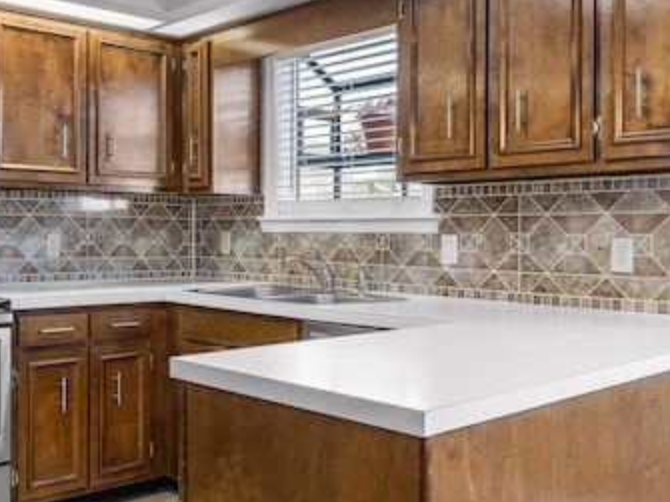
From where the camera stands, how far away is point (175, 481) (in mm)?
3613

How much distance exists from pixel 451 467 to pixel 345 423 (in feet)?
0.58

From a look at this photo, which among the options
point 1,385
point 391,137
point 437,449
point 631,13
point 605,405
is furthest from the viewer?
point 391,137

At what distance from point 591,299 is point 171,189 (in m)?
2.03

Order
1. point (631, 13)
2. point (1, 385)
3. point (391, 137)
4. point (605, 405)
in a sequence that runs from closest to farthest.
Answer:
point (605, 405), point (631, 13), point (1, 385), point (391, 137)

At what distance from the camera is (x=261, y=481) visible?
1.48 metres

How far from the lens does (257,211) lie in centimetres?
413

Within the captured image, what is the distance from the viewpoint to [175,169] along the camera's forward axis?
3.98 metres

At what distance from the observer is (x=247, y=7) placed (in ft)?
11.6

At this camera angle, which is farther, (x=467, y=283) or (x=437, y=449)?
(x=467, y=283)

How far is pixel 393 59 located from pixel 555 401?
7.44 ft

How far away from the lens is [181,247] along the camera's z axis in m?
4.43

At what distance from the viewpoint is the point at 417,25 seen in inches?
117

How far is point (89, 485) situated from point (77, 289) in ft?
2.75

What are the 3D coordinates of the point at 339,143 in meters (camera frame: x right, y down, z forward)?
(0.01, -0.50, 3.78)

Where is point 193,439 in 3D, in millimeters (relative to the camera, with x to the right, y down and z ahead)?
(-283, 374, 1605)

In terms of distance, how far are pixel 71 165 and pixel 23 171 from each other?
0.79 ft

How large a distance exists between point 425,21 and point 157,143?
1549 mm

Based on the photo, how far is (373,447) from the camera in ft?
4.29

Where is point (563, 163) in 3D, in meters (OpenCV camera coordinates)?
(0.70, -0.28, 2.65)

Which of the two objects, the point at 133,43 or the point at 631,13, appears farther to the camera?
the point at 133,43

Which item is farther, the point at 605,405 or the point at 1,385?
the point at 1,385

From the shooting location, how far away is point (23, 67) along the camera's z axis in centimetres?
335
